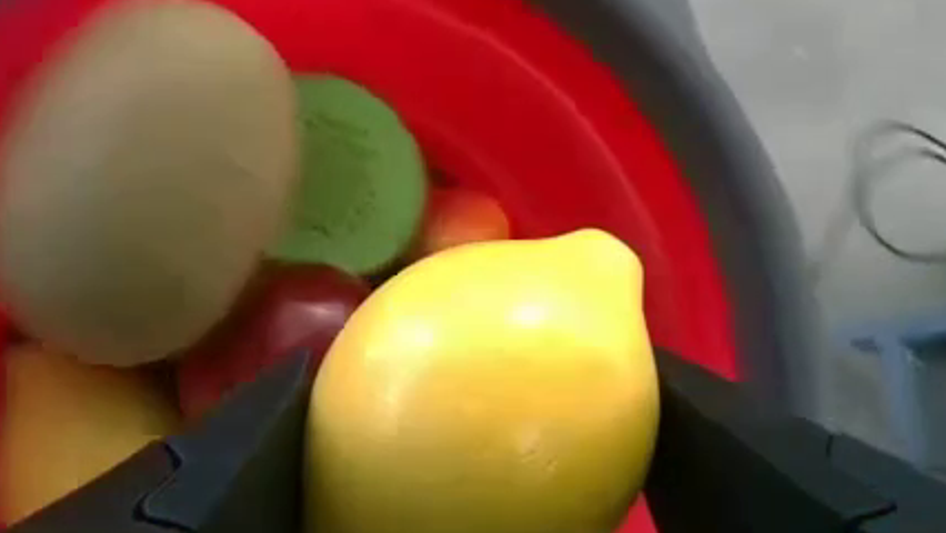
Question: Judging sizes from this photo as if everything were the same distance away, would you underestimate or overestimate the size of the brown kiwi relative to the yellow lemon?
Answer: Underestimate.

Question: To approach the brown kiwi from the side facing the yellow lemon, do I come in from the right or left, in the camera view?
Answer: Right.

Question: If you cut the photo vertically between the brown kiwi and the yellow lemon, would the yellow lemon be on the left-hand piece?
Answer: No.

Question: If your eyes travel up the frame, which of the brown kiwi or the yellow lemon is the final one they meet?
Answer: The brown kiwi.

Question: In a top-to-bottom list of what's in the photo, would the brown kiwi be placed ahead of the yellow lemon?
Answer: Yes.

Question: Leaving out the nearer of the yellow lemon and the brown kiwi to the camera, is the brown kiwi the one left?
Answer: Yes.

